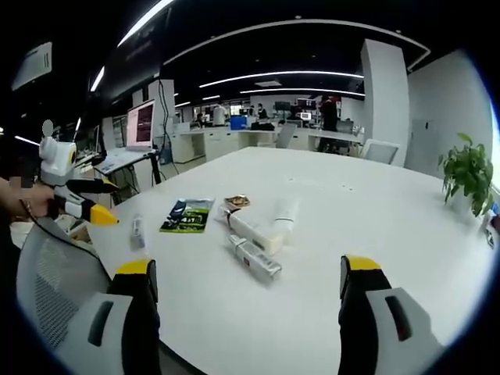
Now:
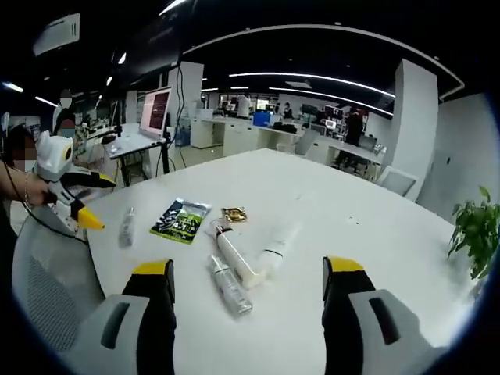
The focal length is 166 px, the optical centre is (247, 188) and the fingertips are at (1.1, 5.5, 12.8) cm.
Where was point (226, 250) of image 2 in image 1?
[239, 227]
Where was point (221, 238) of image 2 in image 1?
[232, 218]
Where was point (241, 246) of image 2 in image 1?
[253, 220]
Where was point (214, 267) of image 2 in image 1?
[232, 243]
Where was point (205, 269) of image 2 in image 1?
[222, 248]
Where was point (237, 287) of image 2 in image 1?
[261, 253]
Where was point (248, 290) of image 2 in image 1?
[272, 255]
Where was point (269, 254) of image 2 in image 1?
[281, 221]
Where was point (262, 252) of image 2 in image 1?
[275, 221]
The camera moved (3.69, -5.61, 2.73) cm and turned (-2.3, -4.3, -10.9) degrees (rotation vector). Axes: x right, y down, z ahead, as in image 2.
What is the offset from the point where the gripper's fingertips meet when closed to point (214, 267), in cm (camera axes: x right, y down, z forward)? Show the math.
In image 1: (232, 243)
Lens distortion: too large to triangulate
Depth by eye ≈ 26.3 cm
Right of the camera ≈ -5.8 cm
Down from the camera ≈ 14.0 cm
From the fingertips = (right, down, depth) − fingertips = (-5.8, 14.0, 26.3) − (1.1, 5.5, 12.8) = (-6.9, 8.5, 13.5) cm
Would closing now pinch that exact spot? no
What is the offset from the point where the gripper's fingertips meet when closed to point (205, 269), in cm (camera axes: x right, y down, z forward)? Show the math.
In image 1: (222, 248)
Lens distortion: too large to triangulate
Depth by eye ≈ 27.9 cm
Right of the camera ≈ -8.1 cm
Down from the camera ≈ 15.3 cm
From the fingertips = (right, down, depth) − fingertips = (-8.1, 15.3, 27.9) − (1.1, 5.5, 12.8) = (-9.2, 9.8, 15.1) cm
Would closing now pinch that exact spot? no
